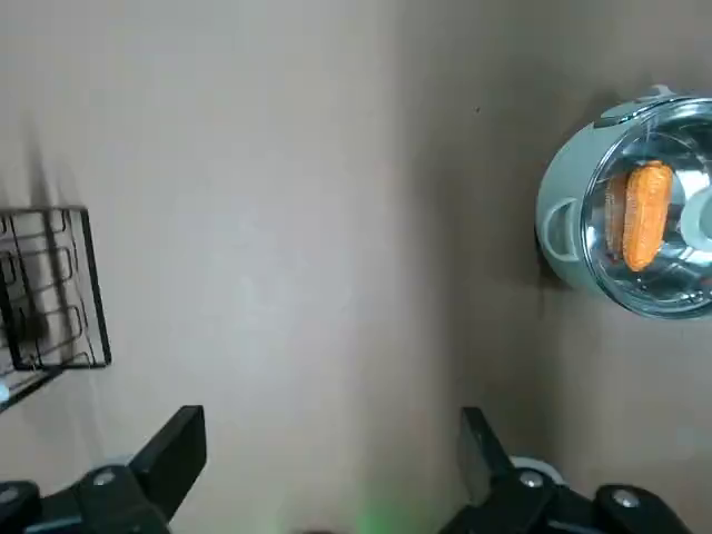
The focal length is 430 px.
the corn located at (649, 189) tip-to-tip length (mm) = 129
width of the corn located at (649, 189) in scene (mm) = 44
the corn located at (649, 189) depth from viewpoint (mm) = 505
